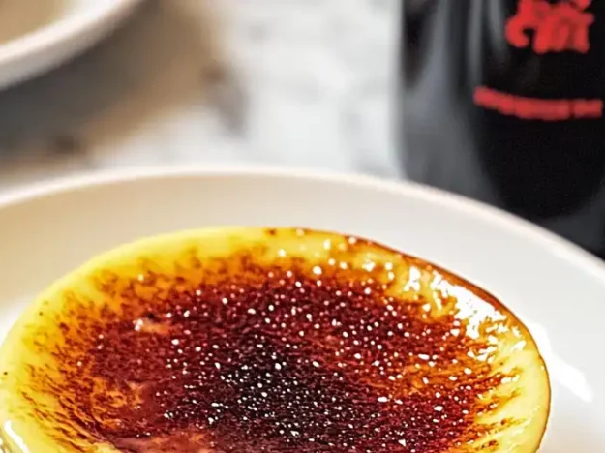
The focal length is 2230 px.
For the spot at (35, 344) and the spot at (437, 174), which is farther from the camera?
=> spot at (437, 174)
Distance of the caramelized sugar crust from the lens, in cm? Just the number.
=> 38.9
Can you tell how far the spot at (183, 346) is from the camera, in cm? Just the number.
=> 39.5
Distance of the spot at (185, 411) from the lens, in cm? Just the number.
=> 38.1
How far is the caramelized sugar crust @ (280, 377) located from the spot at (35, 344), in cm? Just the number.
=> 4.3
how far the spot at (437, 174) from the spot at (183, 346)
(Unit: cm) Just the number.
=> 9.6
